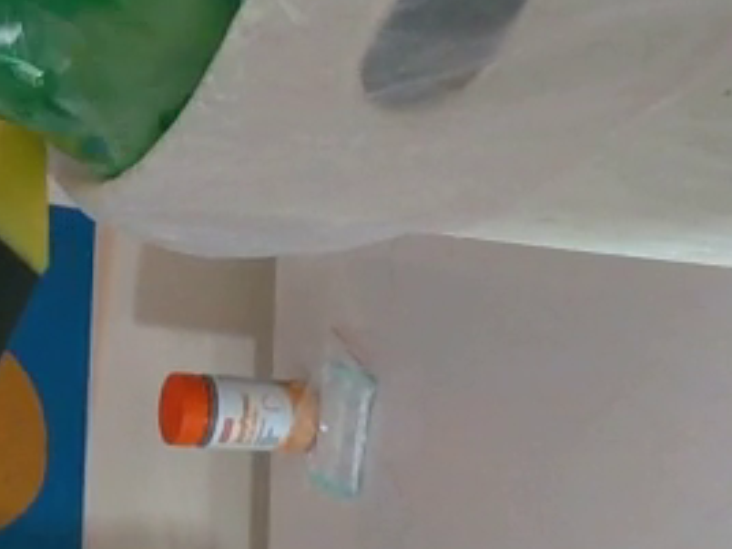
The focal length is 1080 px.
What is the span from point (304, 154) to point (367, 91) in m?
0.020

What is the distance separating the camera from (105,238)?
896 mm

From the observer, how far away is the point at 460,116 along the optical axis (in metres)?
0.212

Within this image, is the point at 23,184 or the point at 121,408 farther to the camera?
the point at 121,408

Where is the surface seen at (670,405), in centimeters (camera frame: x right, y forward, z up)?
(14.1, 48.9, -6.1)

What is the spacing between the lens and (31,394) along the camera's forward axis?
839 mm

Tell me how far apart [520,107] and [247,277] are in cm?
75.7

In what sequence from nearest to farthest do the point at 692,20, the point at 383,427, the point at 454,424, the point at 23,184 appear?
1. the point at 692,20
2. the point at 23,184
3. the point at 454,424
4. the point at 383,427

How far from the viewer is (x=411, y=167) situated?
0.223 m

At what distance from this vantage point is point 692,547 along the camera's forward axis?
1.520ft

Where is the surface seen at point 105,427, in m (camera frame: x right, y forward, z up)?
(-0.209, 0.864, -0.124)

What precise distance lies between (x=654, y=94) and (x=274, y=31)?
0.085m

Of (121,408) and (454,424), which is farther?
(121,408)

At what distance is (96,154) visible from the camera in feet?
0.778

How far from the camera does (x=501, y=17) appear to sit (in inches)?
7.69

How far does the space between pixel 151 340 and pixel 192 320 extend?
1.61 inches

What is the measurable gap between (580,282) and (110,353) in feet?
1.496

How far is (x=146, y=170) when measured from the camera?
0.723ft

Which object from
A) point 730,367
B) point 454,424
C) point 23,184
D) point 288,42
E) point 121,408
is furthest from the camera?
point 121,408

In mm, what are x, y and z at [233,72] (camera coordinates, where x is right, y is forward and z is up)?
(-22, 191, 34)

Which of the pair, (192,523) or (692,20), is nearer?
(692,20)

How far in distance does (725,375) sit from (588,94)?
0.283m

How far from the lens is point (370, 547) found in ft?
2.311
